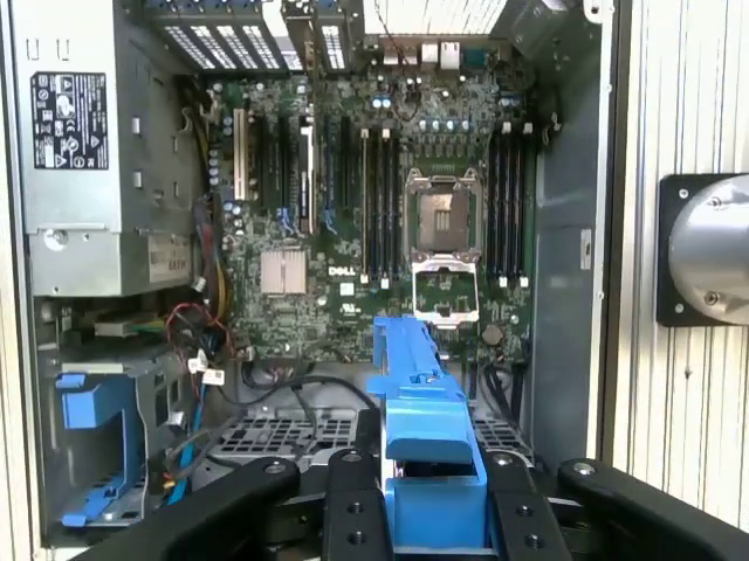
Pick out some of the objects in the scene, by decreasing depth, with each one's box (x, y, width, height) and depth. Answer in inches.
1. round silver metal part: [482, 324, 21, 23], 18.7 in
2. green motherboard: [207, 62, 329, 299], 18.1 in
3. round silver metal part: [668, 175, 81, 150], 17.7 in

